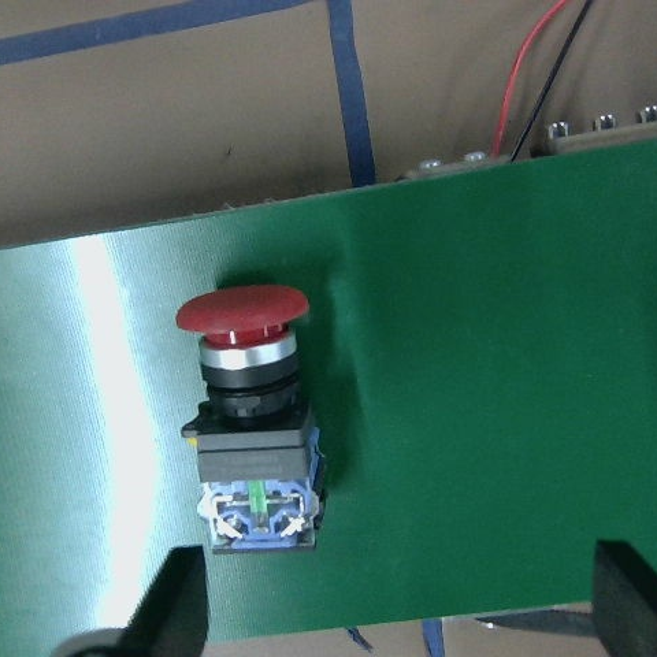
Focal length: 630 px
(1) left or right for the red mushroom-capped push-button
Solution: Left
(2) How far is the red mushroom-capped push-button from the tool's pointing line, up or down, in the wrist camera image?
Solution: 2.3 in up
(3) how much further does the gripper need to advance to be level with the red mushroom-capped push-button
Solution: Around 1.1 in
